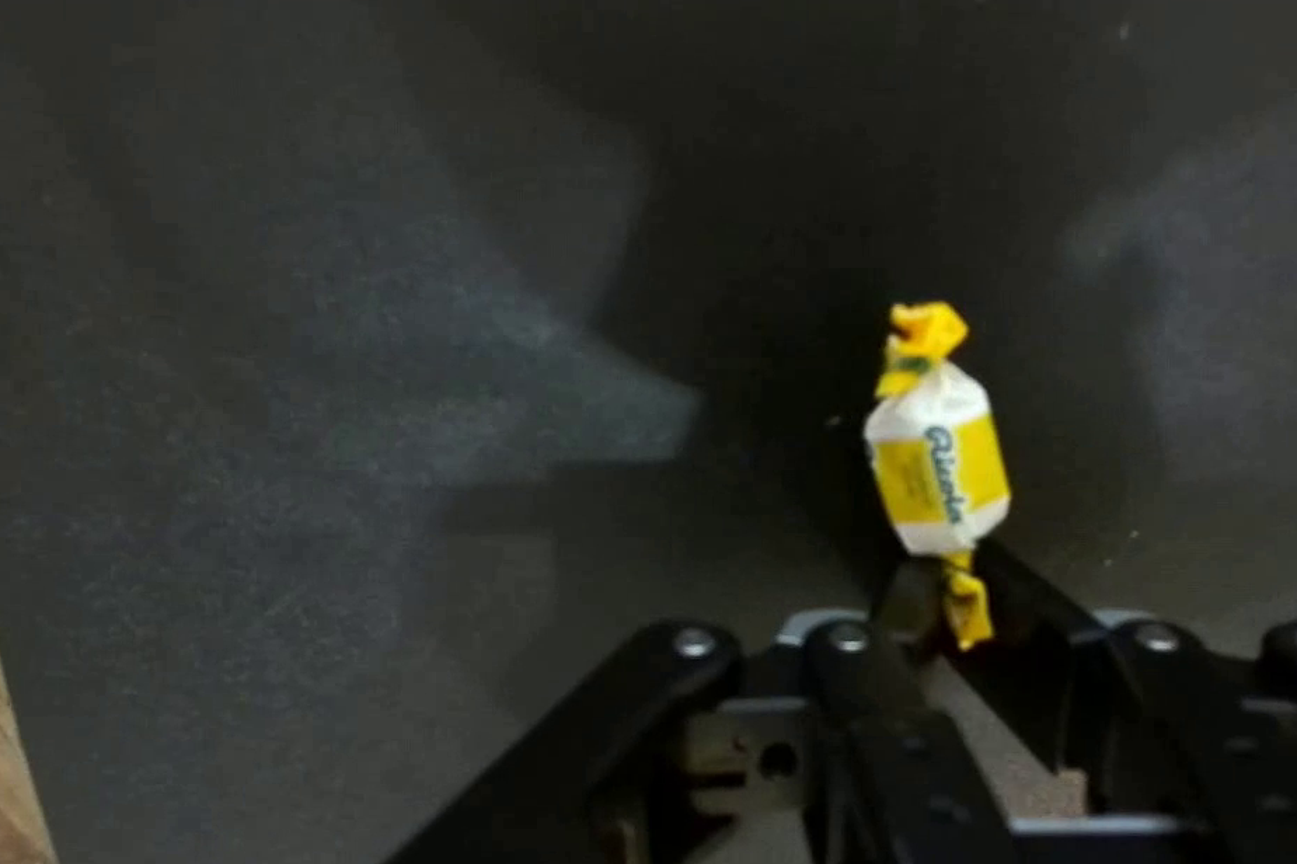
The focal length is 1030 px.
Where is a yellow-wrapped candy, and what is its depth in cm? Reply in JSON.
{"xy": [933, 438], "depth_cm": 14.5}
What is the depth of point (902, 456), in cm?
14.9
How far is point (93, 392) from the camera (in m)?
0.159
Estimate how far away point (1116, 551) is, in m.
0.170
